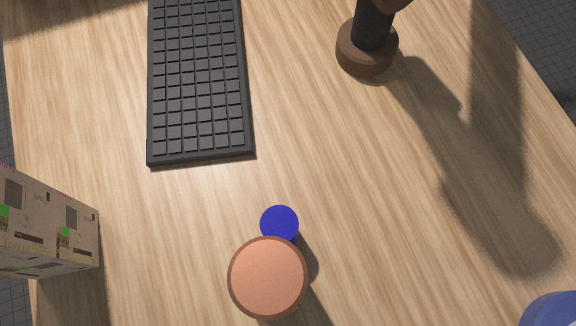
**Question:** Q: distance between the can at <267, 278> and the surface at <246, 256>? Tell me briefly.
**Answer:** A string stretched from the can at <267, 278> to the surface at <246, 256> would measure 24 mm.

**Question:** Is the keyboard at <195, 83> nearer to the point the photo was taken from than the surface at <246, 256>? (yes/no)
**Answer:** no

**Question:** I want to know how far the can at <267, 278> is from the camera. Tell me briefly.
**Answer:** The camera is separated from the can at <267, 278> by 303 mm.

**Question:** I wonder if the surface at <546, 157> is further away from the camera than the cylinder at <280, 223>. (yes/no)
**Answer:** yes

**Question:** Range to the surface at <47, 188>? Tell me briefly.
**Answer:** From where the picture was taken, the surface at <47, 188> is about 360 mm away.

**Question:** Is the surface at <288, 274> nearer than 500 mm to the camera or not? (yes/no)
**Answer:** yes

